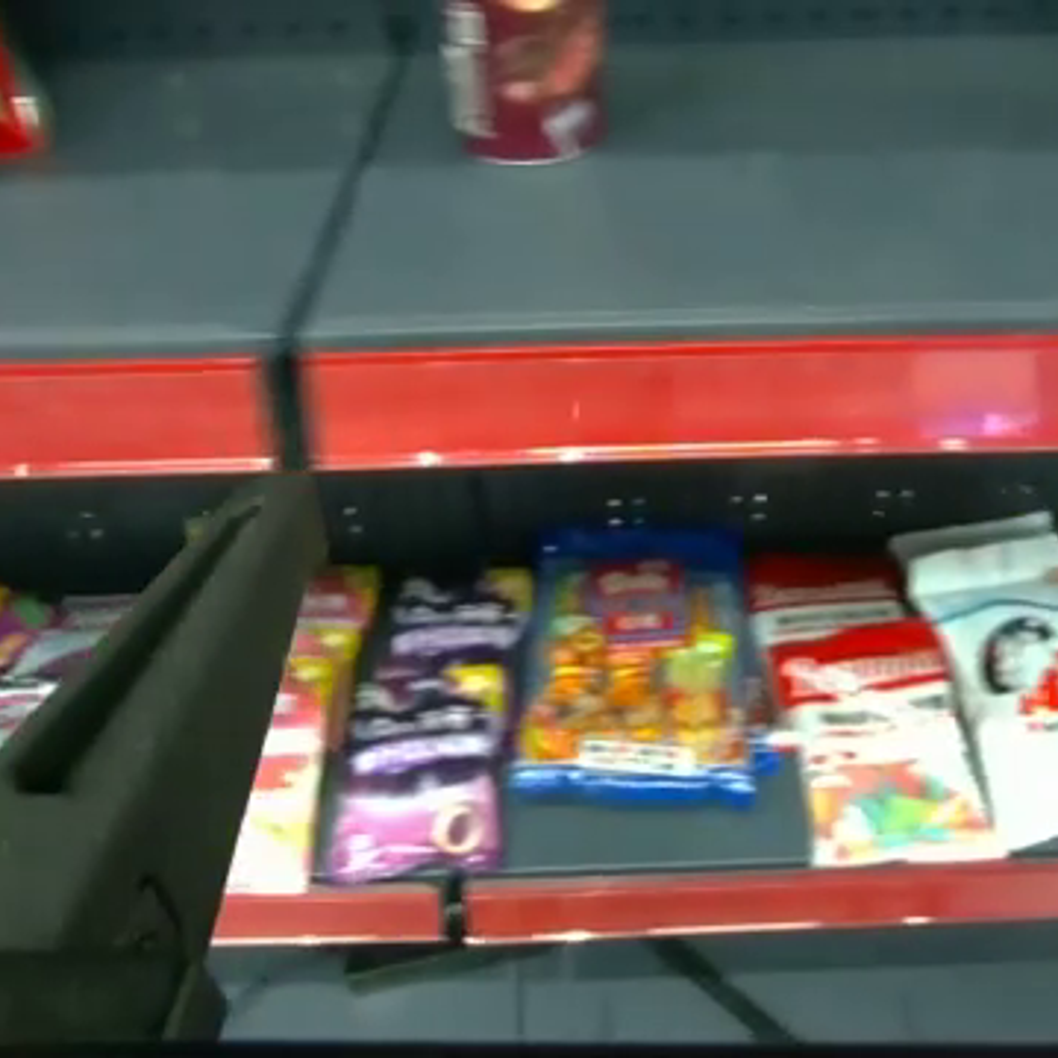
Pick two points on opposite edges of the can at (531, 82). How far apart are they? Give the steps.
Physical span ≈ 6.5 cm
Opposite edges: (448, 82), (598, 82)
Span in pixels = 598 - 448 = 150 px
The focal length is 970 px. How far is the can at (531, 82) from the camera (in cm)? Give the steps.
Distance = focal length · physical span / span in pixels = 970 · 6.5 / 150 = 42.0 cm
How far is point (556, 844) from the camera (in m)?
0.630
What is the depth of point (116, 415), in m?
0.329
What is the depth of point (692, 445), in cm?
33.1
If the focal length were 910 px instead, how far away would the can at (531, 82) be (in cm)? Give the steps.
Distance = focal length · physical span / span in pixels = 910 · 6.5 / 150 = 39.4 cm
